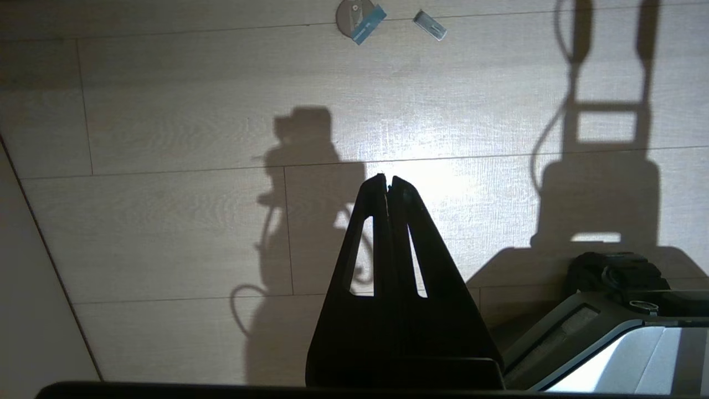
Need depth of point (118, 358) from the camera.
59.2 centimeters.
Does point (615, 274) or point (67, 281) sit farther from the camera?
Point (67, 281).
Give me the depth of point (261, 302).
56.3 centimeters.
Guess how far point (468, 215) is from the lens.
54.2 centimeters.
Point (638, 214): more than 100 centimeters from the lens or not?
No.
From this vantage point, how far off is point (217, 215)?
54.6 centimeters.
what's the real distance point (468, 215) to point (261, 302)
34.5 centimeters.
